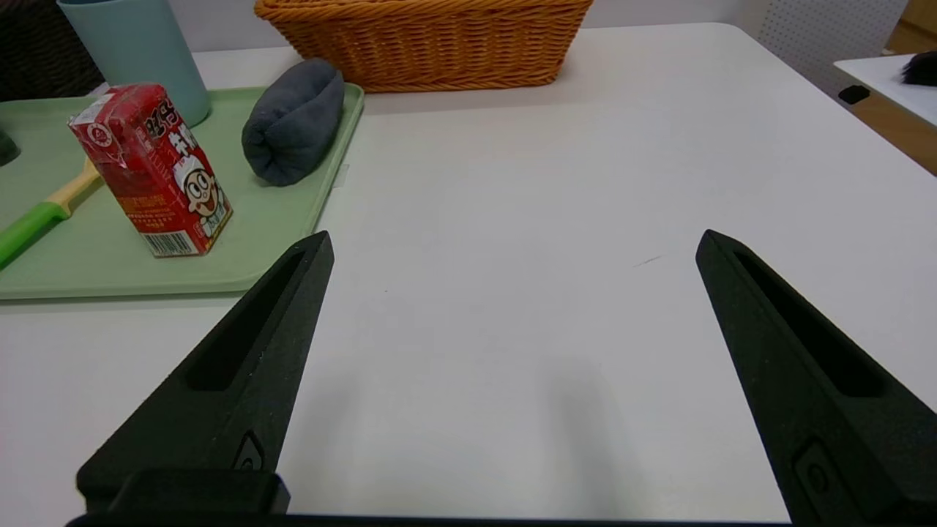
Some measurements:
Q1. Across, is the red drink carton bigger than 4 in?
A1. No.

Q2. Now determine: the dark cloth at <290, 126> or the red drink carton, which is farther from the camera?
A2. The dark cloth.

Q3. To grasp the dark cloth at <290, 126>, what opening width is needed? In inches, please.
A3. 2.1 in.

Q4. Using depth, how far is the red drink carton at <135, 136> from the dark cloth at <290, 126>? In inches, please.
A4. 3.7 in.

